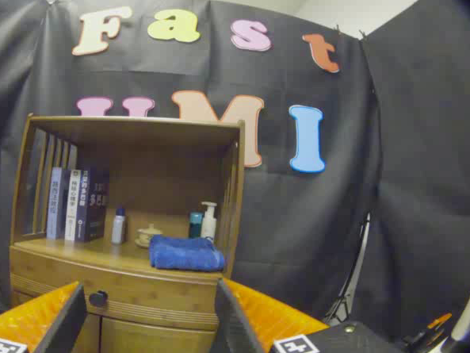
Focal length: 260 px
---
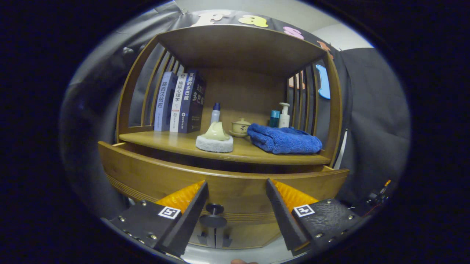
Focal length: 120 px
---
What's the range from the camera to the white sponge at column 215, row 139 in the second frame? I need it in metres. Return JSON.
{"answer_m": 0.219}

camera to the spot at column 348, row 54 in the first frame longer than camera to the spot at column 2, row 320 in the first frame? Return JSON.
{"answer": true}

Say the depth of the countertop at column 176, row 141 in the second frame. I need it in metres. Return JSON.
{"answer_m": 0.251}

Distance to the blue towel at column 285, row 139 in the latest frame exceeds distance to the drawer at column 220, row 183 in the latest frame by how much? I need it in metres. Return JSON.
{"answer_m": 0.102}

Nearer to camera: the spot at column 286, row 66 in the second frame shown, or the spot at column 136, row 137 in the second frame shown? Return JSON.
{"answer": "spot at column 136, row 137 in the second frame shown"}

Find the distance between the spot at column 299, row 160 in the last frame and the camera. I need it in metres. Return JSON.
{"answer_m": 0.227}

